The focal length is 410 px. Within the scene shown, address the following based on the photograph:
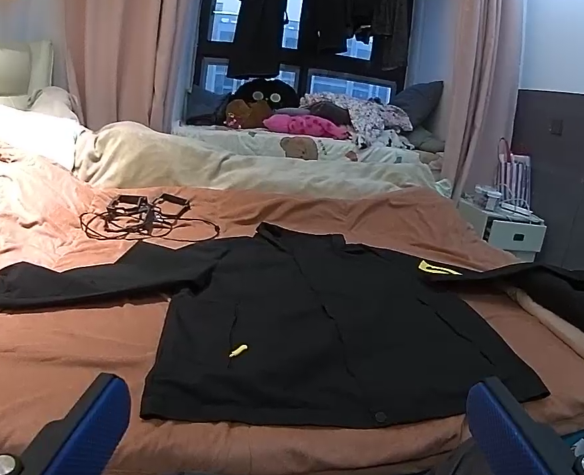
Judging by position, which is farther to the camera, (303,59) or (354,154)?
(303,59)

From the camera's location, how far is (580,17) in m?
1.583

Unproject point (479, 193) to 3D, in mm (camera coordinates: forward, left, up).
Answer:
(1925, -937, 232)

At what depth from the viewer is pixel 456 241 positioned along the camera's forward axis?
1.201 m

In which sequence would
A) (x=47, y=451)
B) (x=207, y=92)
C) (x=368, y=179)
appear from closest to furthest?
1. (x=47, y=451)
2. (x=368, y=179)
3. (x=207, y=92)

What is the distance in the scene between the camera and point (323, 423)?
0.436 m

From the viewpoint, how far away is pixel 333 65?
9.173 ft

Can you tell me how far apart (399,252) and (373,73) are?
2207mm

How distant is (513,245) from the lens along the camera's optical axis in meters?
1.867

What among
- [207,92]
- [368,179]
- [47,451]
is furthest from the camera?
[207,92]

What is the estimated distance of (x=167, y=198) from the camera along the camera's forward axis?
4.006 feet

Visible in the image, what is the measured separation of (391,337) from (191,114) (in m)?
2.100

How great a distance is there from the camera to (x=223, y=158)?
5.054ft

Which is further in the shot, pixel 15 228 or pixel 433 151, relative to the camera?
pixel 433 151

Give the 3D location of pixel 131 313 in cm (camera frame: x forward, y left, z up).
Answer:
(63.9, 26.5, -12.3)

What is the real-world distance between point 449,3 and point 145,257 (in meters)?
2.541

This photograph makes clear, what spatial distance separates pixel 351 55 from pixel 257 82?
767mm

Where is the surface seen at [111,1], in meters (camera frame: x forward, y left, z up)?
(1.577, 0.840, 1.118)

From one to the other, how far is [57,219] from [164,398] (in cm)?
76.1

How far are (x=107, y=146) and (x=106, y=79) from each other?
1.936 feet

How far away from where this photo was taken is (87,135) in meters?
1.382

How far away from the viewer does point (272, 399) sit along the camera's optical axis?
458mm

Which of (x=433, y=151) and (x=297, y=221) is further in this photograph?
(x=433, y=151)
